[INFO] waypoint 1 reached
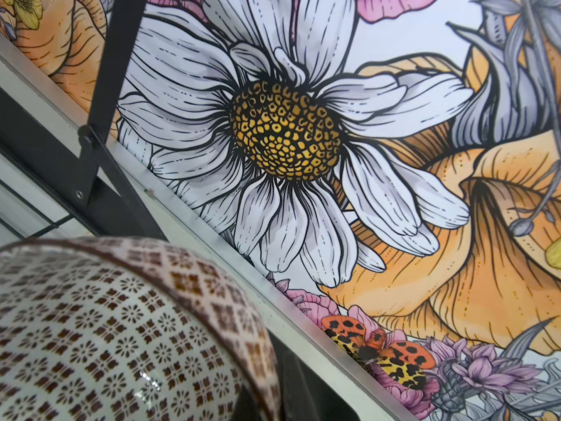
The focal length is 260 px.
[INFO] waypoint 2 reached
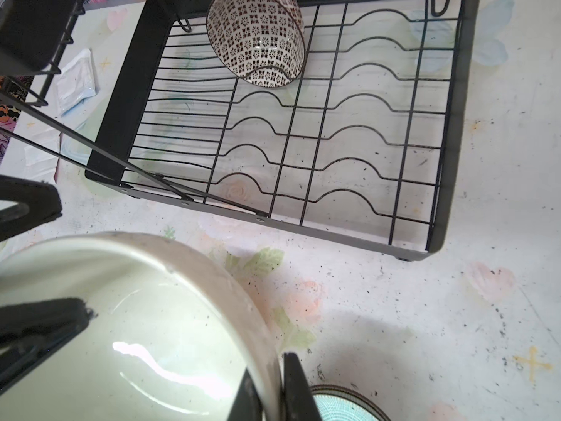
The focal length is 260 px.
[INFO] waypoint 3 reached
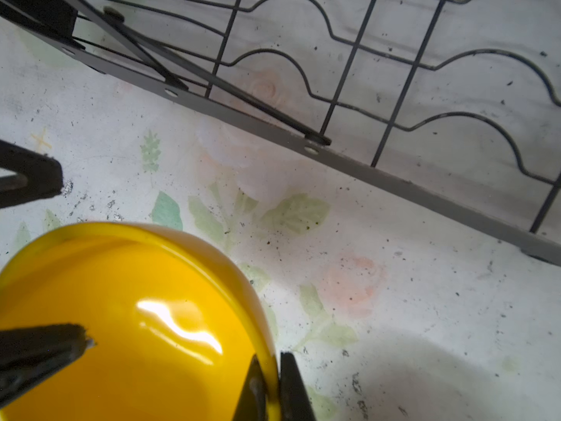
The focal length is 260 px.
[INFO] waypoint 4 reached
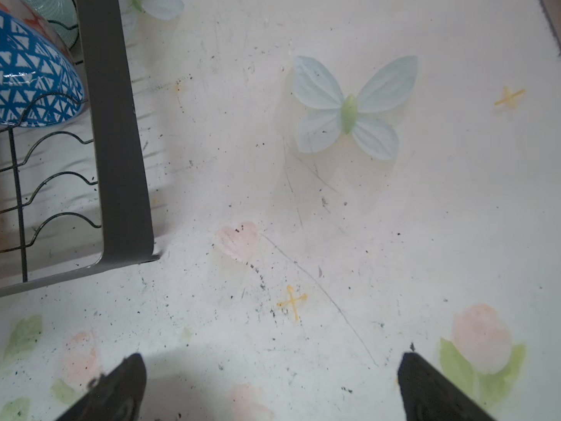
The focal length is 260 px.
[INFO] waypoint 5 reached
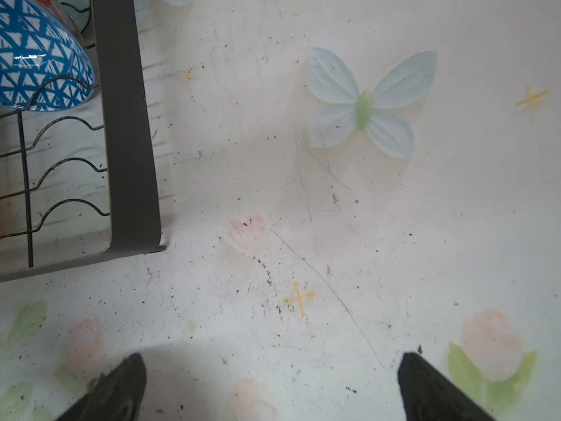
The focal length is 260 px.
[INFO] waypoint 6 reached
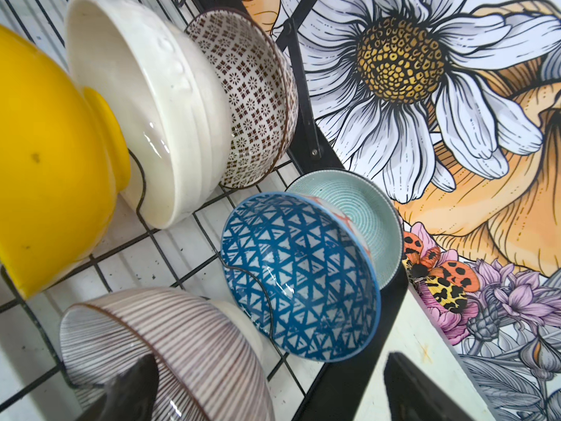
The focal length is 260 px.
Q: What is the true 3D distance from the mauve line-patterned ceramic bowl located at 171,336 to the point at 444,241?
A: roughly 15.3 inches
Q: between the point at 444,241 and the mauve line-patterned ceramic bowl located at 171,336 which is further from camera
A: The point at 444,241 is further away.
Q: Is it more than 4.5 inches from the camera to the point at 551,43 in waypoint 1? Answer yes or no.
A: yes
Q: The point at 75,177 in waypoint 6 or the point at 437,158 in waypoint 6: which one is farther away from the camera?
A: The point at 437,158 in waypoint 6 sits farther back.
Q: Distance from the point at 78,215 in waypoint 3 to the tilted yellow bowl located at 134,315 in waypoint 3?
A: Best guess: 7.7 inches.
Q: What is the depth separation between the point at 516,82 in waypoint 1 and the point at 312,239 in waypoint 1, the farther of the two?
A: 4.0 inches more distance.
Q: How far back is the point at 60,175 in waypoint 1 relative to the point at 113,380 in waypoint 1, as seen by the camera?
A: It's 1.9 inches farther away.
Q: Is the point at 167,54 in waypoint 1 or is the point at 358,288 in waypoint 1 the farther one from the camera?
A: The point at 358,288 in waypoint 1 lies farther out.
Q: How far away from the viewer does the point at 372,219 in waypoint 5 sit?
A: 8.2 inches, roughly.
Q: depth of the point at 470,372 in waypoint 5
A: The depth is 7.5 inches.
